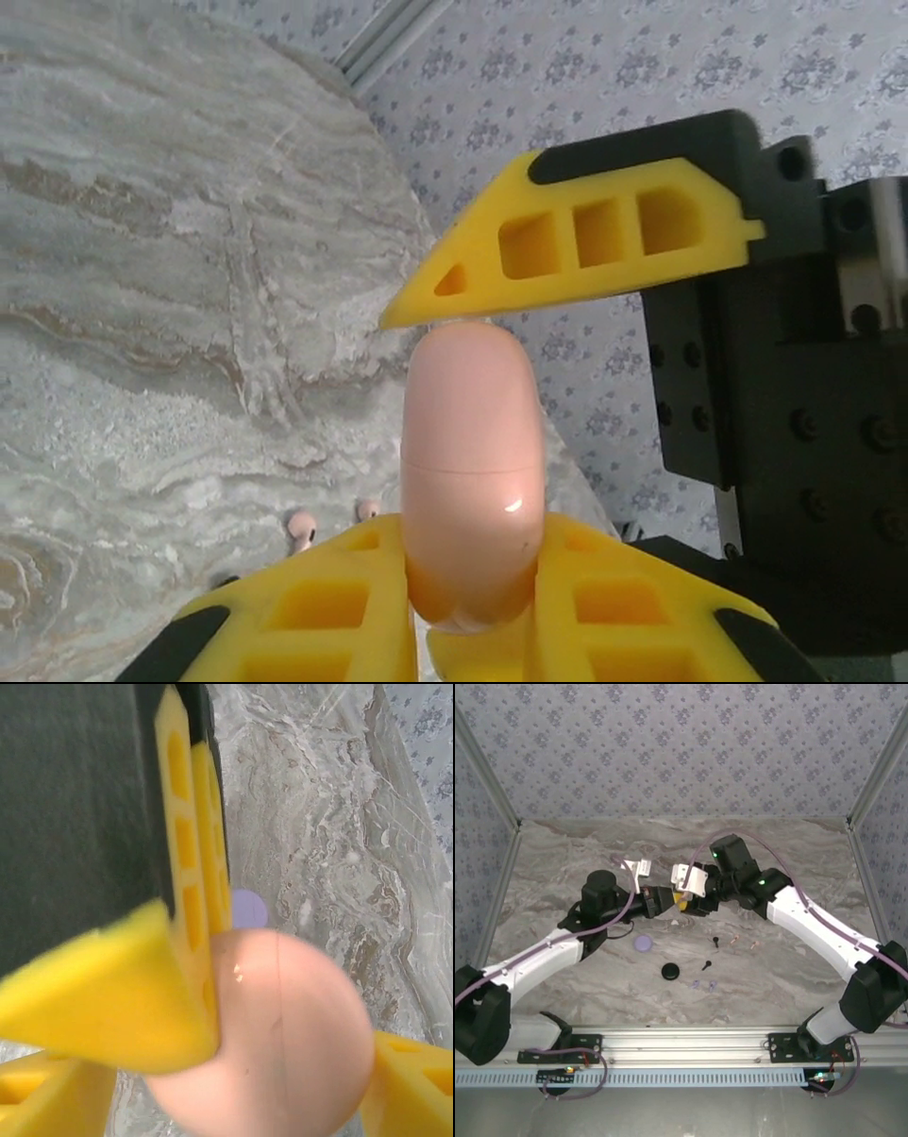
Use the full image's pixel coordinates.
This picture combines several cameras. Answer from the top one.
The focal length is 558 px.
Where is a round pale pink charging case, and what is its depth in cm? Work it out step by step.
Location: (471, 455)
Edges: (472, 321), (472, 628)
Size in the image = 628 - 321 = 307 px
Real size ~ 4.1 cm
Distance from the camera = focal length * real size / size in the image = 558 * 4.1 / 307 = 7.5 cm
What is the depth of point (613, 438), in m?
0.71
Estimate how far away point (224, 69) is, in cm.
52.0
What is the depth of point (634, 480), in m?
0.71
